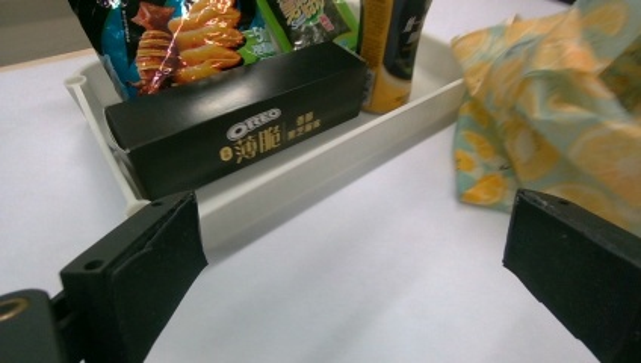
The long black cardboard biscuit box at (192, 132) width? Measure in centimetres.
around 6.6 centimetres

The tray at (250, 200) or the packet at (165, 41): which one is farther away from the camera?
the packet

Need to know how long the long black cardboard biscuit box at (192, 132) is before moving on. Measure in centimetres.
around 18.8 centimetres

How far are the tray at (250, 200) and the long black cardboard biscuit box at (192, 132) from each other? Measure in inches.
around 2.2 inches

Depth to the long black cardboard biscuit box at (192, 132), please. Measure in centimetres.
around 20.1 centimetres

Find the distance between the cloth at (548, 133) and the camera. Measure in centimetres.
around 18.8 centimetres

